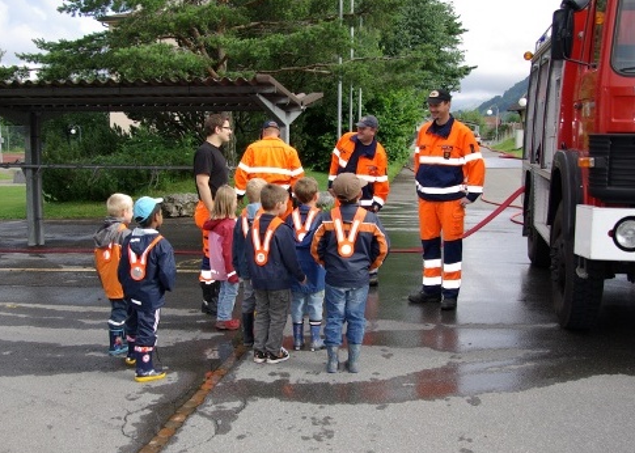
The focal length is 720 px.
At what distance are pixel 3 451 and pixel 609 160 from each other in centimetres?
415

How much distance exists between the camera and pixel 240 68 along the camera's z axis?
18.8 m

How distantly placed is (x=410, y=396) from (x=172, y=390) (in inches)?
60.5

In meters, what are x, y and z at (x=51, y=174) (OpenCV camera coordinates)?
(-6.82, -1.33, 18.38)

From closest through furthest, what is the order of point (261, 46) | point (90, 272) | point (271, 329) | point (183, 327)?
1. point (271, 329)
2. point (183, 327)
3. point (90, 272)
4. point (261, 46)

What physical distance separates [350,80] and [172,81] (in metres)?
9.54

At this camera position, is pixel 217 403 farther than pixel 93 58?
No

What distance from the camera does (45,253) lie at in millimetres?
10843

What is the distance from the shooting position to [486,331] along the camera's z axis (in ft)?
20.1

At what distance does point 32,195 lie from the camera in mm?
11532

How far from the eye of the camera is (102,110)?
40.2 feet

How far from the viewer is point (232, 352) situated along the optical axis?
219 inches

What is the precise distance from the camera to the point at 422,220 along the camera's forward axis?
6892 millimetres

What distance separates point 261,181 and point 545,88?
4.22 metres

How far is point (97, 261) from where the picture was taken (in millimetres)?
5371

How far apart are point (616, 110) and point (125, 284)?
354 cm

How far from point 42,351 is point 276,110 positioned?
18.0 ft

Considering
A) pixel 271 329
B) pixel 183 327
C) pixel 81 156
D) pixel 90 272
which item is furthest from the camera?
pixel 81 156

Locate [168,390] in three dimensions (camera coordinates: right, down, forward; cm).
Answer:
(-97, 107, 469)

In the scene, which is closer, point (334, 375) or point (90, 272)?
point (334, 375)

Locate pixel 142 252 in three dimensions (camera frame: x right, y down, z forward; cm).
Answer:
(-118, 17, 483)

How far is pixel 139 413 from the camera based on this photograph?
4298mm

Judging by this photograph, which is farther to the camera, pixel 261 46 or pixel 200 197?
pixel 261 46
